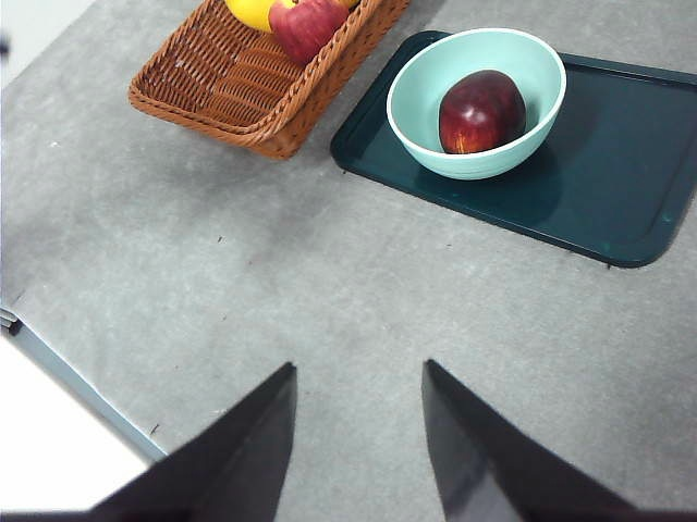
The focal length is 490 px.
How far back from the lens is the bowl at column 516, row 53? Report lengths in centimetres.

35.6 centimetres

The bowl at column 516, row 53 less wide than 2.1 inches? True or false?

false

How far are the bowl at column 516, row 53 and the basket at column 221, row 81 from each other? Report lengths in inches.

12.0 inches

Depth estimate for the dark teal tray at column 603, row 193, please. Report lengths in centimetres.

33.5 centimetres

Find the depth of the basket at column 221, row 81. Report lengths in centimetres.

51.5 centimetres

